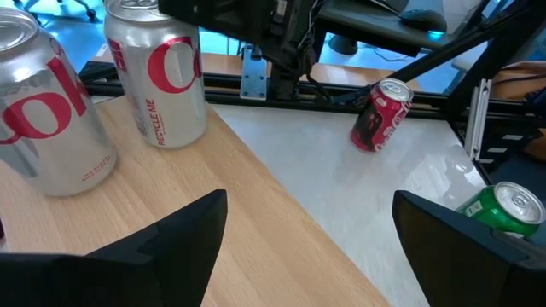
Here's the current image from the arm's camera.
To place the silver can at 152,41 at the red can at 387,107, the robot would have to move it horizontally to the right in the image.
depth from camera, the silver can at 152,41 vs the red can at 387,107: closer
